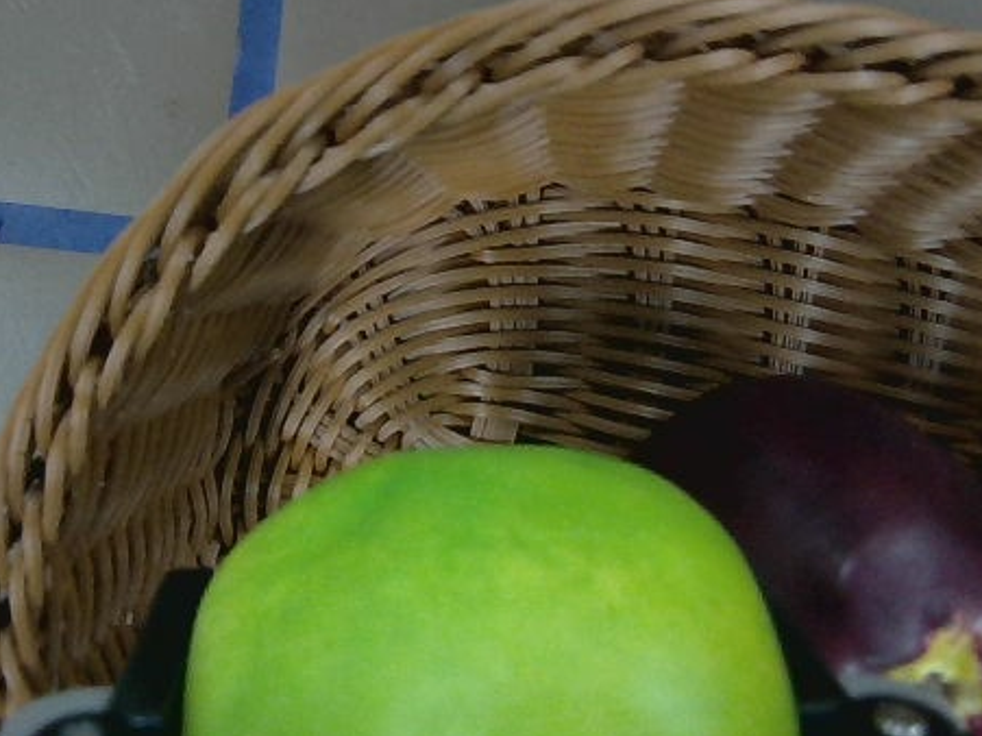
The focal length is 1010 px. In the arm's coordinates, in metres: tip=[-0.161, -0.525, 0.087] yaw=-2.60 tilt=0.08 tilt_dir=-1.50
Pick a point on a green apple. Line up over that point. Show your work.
Green apple: pixel (493, 615)
Where the gripper would land: (451, 608)
Offset right in the image ≈ 0.002 m
Offset up in the image ≈ 0.013 m
Image right, in the arm's axes = (cos(yaw), sin(yaw)) = (cos(-2.60), sin(-2.60)) = (-0.857, -0.516)
Image up, in the arm's axes = (-sin(yaw), cos(yaw)) = (0.516, -0.857)
Move = offset right × image right + offset up × image up = 0.002 × (-0.857, -0.516) + 0.013 × (0.516, -0.857) = (0.005, -0.012) m
Target = tip + move = (-0.161, -0.525) + (0.005, -0.012) = (-0.156, -0.537) m
Length of the move = √(0.005² + (-0.012)²) = 0.013 m
Lined up already (within 0.02 m)? 0.013 < 0.02, so yes
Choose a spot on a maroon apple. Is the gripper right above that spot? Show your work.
Maroon apple: pixel (863, 538)
Where the gripper would land: (451, 608)
Offset right in the image ≈ 0.071 m
Offset up in the image ≈ 0.005 m
Image right, in the arm's axes = (cos(yaw), sin(yaw)) = (cos(-2.60), sin(-2.60)) = (-0.857, -0.516)
Image up, in the arm's axes = (-sin(yaw), cos(yaw)) = (0.516, -0.857)
Move = offset right × image right + offset up × image up = 0.071 × (-0.857, -0.516) + 0.005 × (0.516, -0.857) = (-0.058, -0.041) m
Target = tip + move = (-0.161, -0.525) + (-0.058, -0.041) = (-0.219, -0.566) m
Length of the move = √((-0.058)² + (-0.041)²) = 0.071 m
Lined up (within 0.02 m)? 0.071 ≥ 0.02, so no
